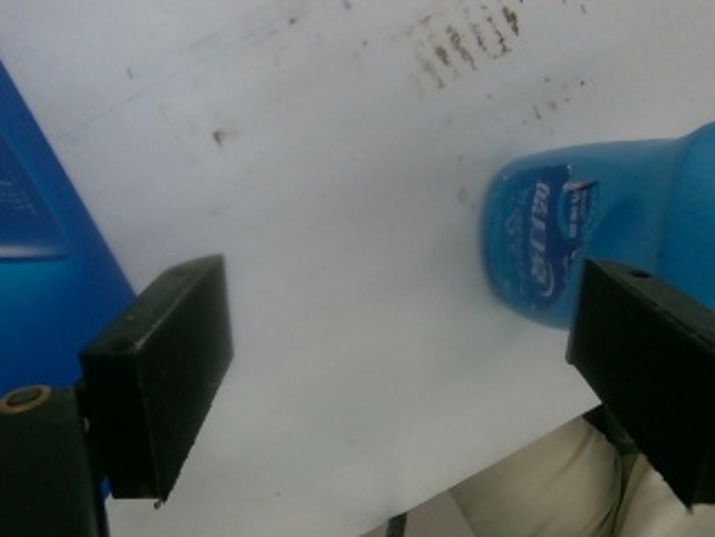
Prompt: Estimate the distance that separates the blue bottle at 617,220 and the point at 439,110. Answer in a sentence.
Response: As the crow flies, the blue bottle at 617,220 to the point at 439,110 is 147 millimetres.

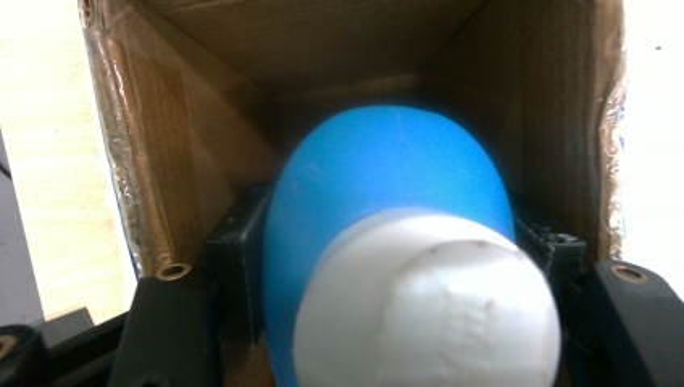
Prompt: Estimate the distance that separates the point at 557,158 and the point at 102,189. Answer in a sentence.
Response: As the crow flies, the point at 557,158 to the point at 102,189 is 285 millimetres.

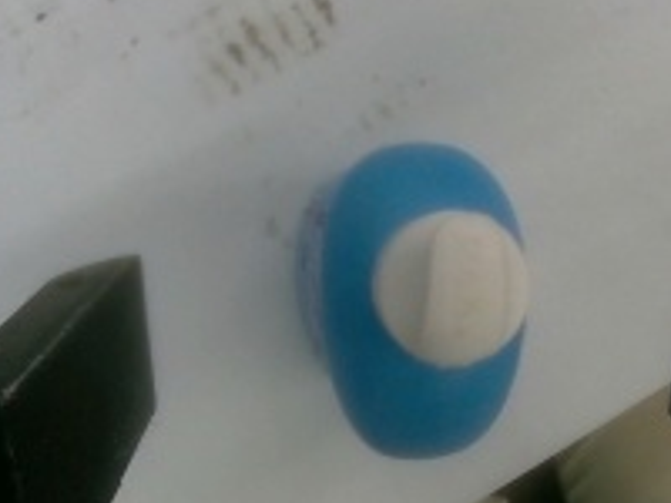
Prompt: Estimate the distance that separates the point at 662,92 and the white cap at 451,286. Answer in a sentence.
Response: As the crow flies, the point at 662,92 to the white cap at 451,286 is 262 millimetres.

